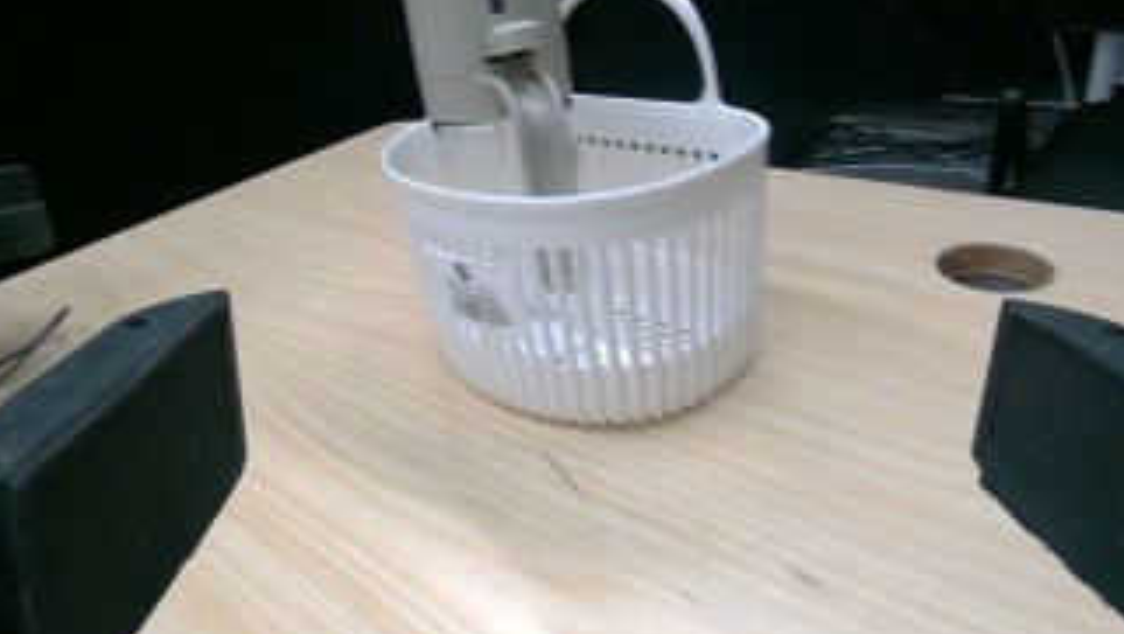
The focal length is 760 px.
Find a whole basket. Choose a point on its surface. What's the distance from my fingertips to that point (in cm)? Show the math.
Where the fingertips would meet: at (594, 324), depth ≈ 11.2 cm
Whole basket: at (590, 274), depth ≈ 26.0 cm
Ahead = object depth − fingertip depth = 26.0 − 11.2 = 14.8 cm
Right of the fingertips ≈ 1.1 cm
Down from the fingertips ≈ -0.6 cm
Total distance = √(ahead² + right² + down²) = √(14.8² + 1.1² + (-0.6)²) = 14.9 cm
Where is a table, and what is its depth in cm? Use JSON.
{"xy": [996, 267], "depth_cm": 38.3}
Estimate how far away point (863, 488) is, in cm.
25.4
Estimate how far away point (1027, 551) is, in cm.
22.4
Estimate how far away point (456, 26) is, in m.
0.269
